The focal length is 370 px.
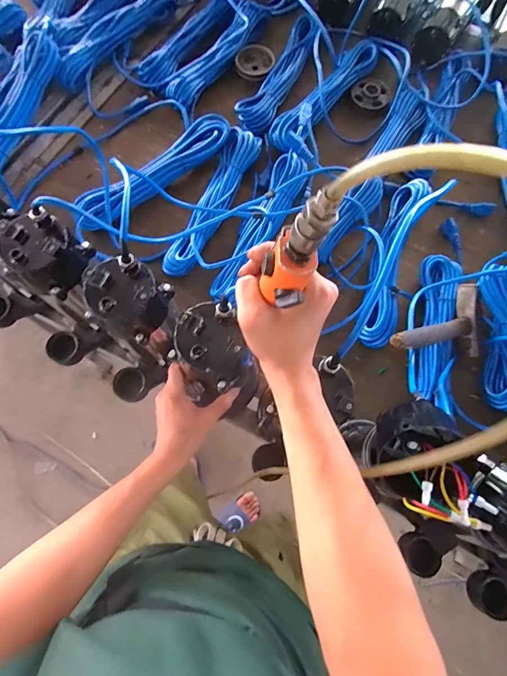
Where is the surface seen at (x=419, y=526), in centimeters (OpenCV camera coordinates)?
(25.9, 29.5, 57.7)

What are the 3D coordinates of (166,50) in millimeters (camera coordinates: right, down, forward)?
(-197, -650, 835)

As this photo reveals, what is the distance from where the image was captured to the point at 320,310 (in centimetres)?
31.9

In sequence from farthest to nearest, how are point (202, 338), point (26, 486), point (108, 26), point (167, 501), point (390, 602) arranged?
point (26, 486) > point (108, 26) > point (167, 501) > point (202, 338) > point (390, 602)

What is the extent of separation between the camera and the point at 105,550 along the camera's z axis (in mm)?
408

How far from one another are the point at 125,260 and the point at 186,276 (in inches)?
11.19

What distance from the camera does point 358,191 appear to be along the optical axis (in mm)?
678

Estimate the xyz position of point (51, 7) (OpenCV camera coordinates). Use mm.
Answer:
(-486, -797, 889)

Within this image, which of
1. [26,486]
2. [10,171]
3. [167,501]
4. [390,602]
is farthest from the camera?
[26,486]

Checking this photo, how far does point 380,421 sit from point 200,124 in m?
0.670

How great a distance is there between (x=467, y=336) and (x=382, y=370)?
0.155 meters

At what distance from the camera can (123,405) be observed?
4.879 ft

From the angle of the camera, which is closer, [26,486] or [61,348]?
[61,348]

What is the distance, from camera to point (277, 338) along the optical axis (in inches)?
12.48

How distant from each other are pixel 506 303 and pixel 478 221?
0.243m

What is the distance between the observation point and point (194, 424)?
1.619 ft

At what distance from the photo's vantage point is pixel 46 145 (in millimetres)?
790

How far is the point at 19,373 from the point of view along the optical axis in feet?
4.708

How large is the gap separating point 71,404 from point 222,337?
124.6cm

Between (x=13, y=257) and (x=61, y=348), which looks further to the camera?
(x=61, y=348)

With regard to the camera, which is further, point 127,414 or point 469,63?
point 127,414

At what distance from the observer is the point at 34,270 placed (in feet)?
1.480

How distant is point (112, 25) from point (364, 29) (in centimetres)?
59.3
